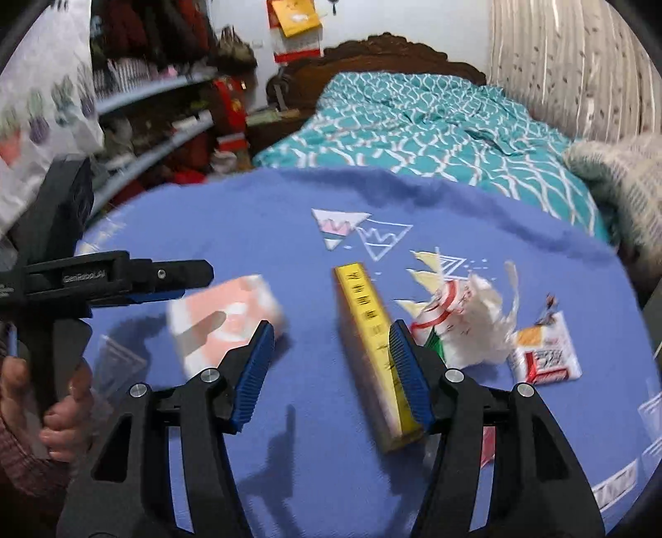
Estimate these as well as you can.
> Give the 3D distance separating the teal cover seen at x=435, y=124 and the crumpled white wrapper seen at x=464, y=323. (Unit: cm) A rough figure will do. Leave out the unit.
98
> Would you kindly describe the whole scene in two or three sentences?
Two dark gripper fingers with blue ridged pads reach over a surface draped in a blue cloth, which holds a pink and white item, a long yellow box, a crumpled wrapper and a small packet. At the left, a hand is holding another dark device. Behind the surface are a bed with a teal and white patterned cover, cluttered shelves and a light patterned curtain.
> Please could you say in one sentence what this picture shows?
The picture shows a gripper over a blue cloth with a few small packaged items on it, in a room with a bed and shelves.
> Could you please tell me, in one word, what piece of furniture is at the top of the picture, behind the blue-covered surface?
Bed
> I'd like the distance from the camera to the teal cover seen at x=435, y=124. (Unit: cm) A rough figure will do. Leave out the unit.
85
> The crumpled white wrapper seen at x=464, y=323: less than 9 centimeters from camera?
no
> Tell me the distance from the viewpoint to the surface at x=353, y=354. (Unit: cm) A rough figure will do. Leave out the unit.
17
